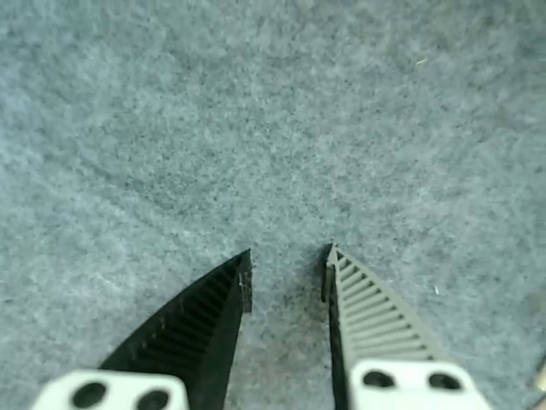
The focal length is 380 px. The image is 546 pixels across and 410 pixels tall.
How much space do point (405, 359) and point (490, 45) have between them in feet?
0.316

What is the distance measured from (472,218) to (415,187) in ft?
0.071

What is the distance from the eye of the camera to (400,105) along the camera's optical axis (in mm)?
118

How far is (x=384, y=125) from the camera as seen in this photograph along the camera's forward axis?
0.119m

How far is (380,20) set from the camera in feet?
0.376

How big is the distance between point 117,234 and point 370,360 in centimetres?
8.4

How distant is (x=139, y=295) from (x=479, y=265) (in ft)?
0.362

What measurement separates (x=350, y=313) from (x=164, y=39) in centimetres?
9.2

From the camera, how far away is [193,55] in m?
0.114

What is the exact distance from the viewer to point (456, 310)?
12.9 cm

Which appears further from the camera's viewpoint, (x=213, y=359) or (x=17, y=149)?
(x=17, y=149)

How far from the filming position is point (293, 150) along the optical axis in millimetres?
119

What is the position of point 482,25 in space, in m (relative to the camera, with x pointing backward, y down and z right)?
(-0.116, -0.054, 0.063)

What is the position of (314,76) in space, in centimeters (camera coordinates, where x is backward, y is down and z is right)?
(-11.6, -3.9, 1.3)

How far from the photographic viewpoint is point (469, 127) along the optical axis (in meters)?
0.120

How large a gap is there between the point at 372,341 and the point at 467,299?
0.204ft

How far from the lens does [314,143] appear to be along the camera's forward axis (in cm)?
11.9

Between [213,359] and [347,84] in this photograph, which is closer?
[213,359]

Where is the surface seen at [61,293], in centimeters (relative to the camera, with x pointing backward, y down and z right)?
(-12.3, 2.8, -6.7)

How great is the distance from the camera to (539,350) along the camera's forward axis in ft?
0.436
